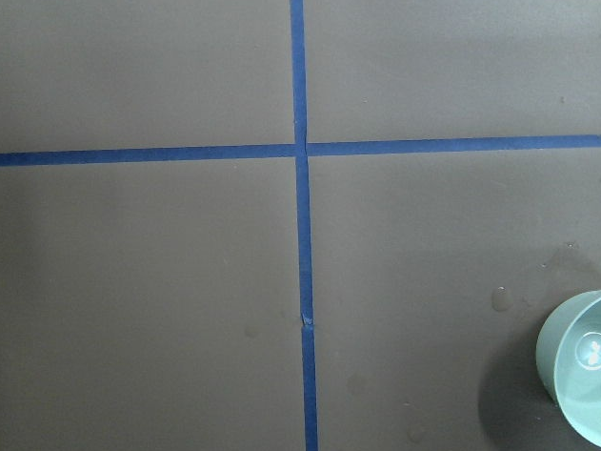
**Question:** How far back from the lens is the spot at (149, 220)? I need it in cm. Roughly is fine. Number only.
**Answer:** 33

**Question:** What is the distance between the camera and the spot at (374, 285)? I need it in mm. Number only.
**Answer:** 342

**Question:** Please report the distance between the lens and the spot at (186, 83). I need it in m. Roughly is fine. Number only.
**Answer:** 0.33

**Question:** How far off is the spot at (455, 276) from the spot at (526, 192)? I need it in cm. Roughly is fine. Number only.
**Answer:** 9

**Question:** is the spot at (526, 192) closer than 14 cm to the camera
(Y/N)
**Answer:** N

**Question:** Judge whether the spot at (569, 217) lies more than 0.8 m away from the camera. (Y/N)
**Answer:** N

